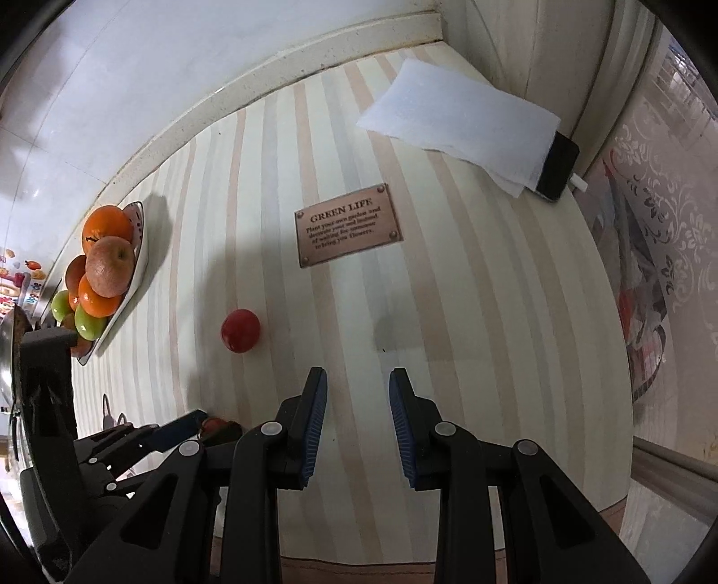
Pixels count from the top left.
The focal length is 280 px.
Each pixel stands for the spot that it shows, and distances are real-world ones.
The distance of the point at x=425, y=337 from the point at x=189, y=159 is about 13.7 inches.
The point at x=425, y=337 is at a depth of 6.4 inches.
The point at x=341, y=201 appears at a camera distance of 7.6 inches.
